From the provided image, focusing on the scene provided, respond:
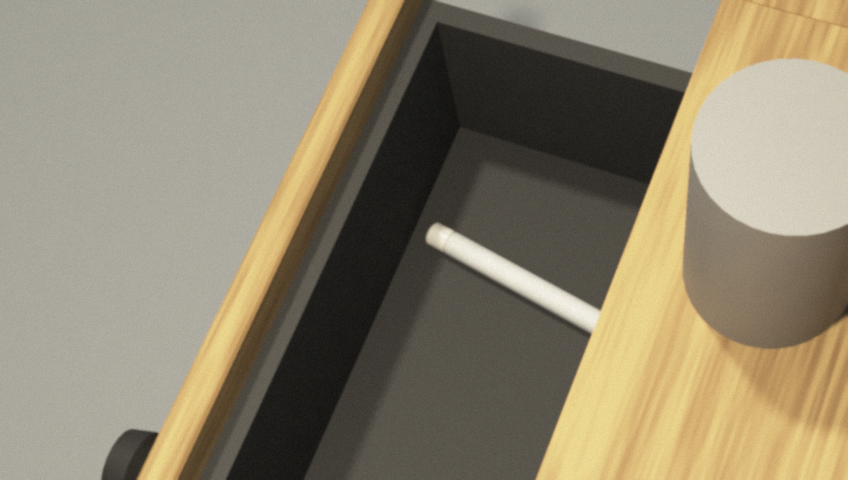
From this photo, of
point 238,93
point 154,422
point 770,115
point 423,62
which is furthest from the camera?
point 238,93

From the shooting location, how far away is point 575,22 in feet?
3.026

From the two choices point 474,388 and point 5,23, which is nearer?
point 474,388

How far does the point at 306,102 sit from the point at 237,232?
3.64 inches

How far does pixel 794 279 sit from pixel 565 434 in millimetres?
84

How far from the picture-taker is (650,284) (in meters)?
0.452

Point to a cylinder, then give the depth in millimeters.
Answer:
(770, 204), 372 millimeters

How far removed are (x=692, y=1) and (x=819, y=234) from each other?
572 mm

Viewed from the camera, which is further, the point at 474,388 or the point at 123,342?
the point at 123,342

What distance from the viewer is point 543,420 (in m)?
0.558

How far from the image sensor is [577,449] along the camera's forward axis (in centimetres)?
43.4

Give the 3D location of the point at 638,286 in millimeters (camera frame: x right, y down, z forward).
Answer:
(64, 14, 452)

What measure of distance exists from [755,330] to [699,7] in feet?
1.706

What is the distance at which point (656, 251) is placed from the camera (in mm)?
456

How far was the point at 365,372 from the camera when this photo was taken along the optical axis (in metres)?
0.575

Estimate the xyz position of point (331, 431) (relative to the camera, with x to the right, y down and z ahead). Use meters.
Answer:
(-0.034, 0.071, 0.567)

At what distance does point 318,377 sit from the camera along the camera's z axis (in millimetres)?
539

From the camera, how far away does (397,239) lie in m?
0.579
